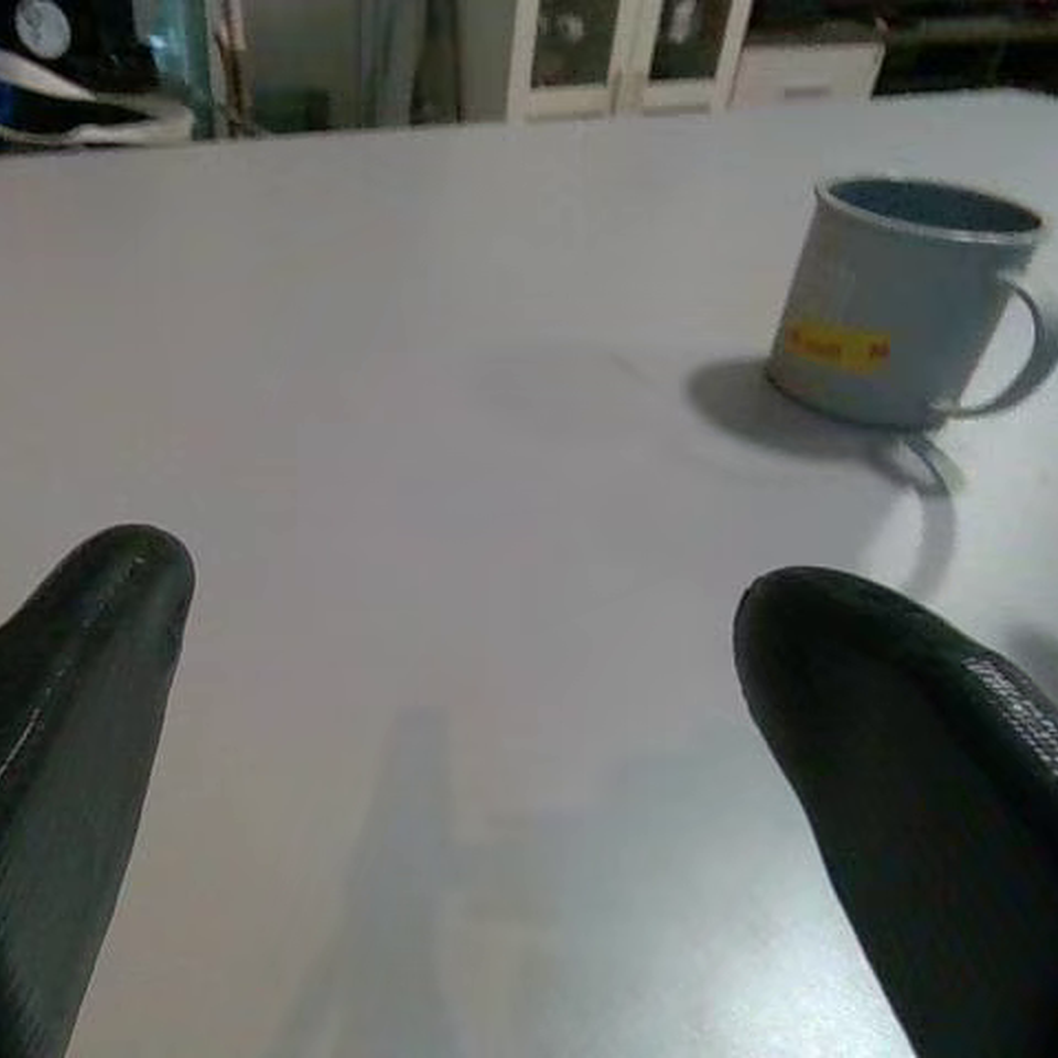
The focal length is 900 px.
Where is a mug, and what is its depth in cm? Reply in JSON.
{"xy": [891, 300], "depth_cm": 33.1}
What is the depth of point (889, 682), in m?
0.077
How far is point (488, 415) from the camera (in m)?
0.355
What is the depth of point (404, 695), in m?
0.232
